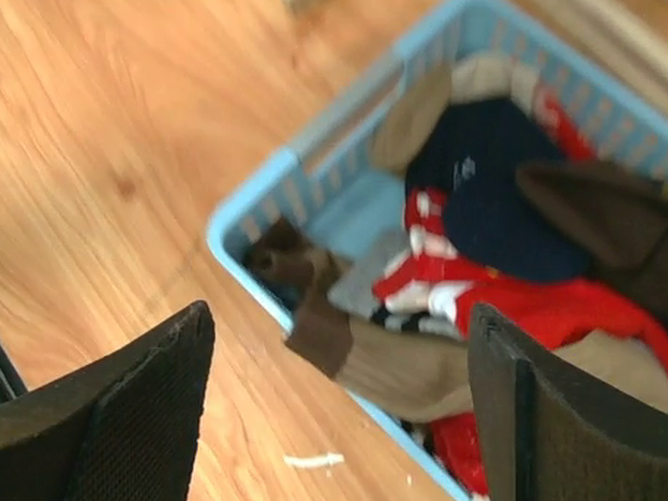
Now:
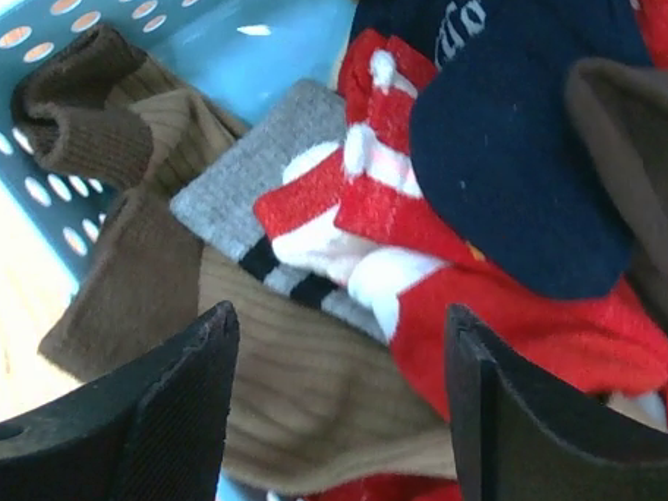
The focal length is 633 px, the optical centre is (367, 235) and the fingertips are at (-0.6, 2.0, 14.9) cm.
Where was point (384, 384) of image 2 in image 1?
[463, 359]
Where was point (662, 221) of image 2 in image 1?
[599, 238]
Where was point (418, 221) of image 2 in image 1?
[457, 266]
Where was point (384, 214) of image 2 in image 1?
[439, 267]
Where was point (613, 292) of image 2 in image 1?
[578, 276]
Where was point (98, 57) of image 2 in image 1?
[281, 233]
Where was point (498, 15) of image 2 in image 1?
[481, 163]
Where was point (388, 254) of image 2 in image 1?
[445, 284]
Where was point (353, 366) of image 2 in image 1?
[444, 356]
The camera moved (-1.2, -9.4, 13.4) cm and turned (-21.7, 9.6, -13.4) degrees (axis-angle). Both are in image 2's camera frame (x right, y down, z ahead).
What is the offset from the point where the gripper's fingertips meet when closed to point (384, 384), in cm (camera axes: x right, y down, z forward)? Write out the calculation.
In image 1: (463, 359)
Lens distortion: small
Corrected for the turn = (463, 359) rotated by (21.7, -9.6, 13.4) degrees = (353, 124)
Shift in y = 124 - 384 = -260 px
Pixels from centre = 124 - 235 = -111 px
Depth = (focal length · move down - pixels from centre · move ahead) / shift = (633 · (-9.4) - (-111) · 13.4) / (-260) = (-5950.2 - (-1487.4)) / (-260) = -4462.8 / (-260) = 17.2 cm
Right of the camera = (x - centre x) · depth / focal length = (384 - 367) · 17.2 / 633 = 0.5 cm
Down from the camera = (y - centre y) · depth / focal length = (384 - 235) · 17.2 / 633 = 4.0 cm
Offset = (right, down, depth) - fingertips = (0.5, 4.0, 17.2) - (-0.6, 2.0, 14.9) = (1.1, 2.0, 2.3) cm
Would the fingertips close on that exact spot? no
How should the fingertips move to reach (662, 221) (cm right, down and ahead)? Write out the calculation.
In image 1: (599, 238)
Lens distortion: small
Corrected for the turn = (599, 238) rotated by (21.7, -9.6, 13.4) degrees = (515, 38)
Shift in y = 38 - 221 = -183 px
Pixels from centre = 38 - 235 = -197 px
Depth = (focal length · move down - pixels from centre · move ahead) / shift = (633 · (-9.4) - (-197) · 13.4) / (-183) = (-5950.2 - (-2639.8)) / (-183) = -3310.4 / (-183) = 18.1 cm
Right of the camera = (x - centre x) · depth / focal length = (662 - 367) · 18.1 / 633 = 8.4 cm
Down from the camera = (y - centre y) · depth / focal length = (221 - 235) · 18.1 / 633 = -0.4 cm
Offset = (right, down, depth) - fingertips = (8.4, -0.4, 18.1) - (-0.6, 2.0, 14.9) = (9.0, -2.4, 3.2) cm
Would the fingertips close on that exact spot? no
